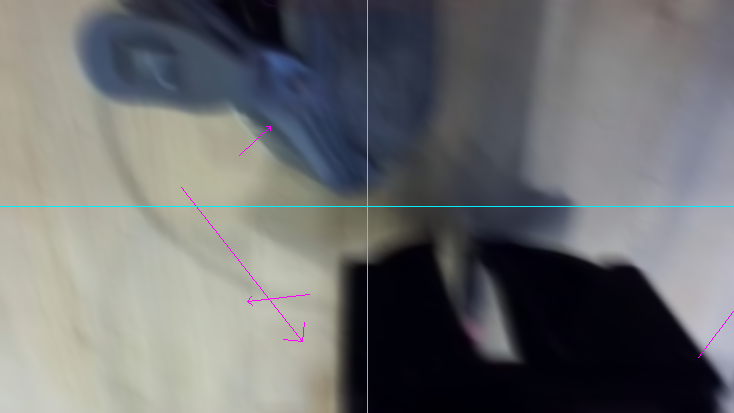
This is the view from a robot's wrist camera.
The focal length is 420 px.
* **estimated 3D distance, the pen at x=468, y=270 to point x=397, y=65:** 11.7 cm.
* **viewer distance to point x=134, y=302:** 22.3 cm.
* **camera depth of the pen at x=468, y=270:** 20.7 cm.
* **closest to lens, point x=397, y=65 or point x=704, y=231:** Point x=397, y=65.
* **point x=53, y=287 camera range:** 22.1 cm.
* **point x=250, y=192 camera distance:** 19.7 cm.
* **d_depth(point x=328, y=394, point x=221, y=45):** 16.7 cm.
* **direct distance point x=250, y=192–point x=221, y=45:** 12.4 cm.
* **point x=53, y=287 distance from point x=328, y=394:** 16.0 cm.
